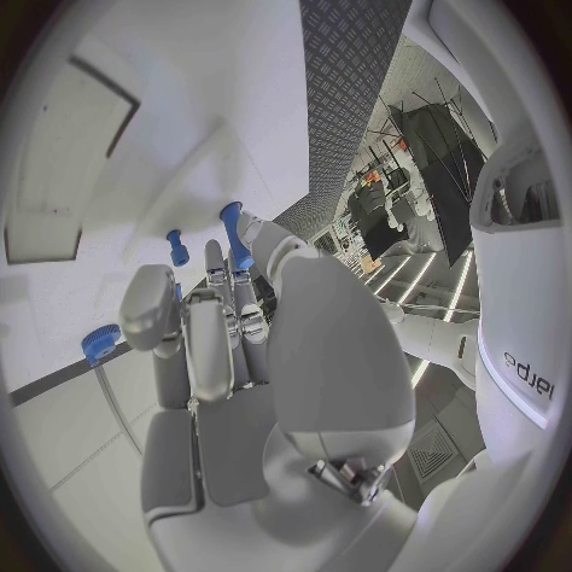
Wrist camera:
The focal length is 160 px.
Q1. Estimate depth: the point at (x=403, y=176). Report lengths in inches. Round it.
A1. I'd say 64 inches.

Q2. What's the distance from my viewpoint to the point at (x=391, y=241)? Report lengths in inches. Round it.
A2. 117 inches or so.

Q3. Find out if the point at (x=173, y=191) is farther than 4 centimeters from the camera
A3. yes

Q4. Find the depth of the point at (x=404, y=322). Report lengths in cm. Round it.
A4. Maybe 38 centimeters.

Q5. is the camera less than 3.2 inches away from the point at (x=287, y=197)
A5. no

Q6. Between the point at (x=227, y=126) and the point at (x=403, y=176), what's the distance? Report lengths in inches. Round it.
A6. Around 97 inches.

